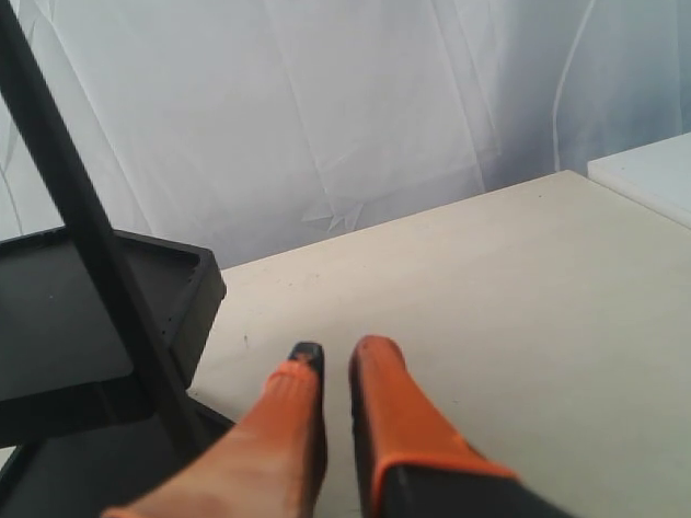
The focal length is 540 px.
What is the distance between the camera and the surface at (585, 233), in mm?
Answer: 514mm
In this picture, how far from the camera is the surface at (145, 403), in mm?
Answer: 212mm
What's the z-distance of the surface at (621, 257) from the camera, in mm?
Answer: 467mm
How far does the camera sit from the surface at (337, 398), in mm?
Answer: 412mm
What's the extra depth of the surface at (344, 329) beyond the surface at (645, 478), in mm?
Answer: 191mm
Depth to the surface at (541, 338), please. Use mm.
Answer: 407mm
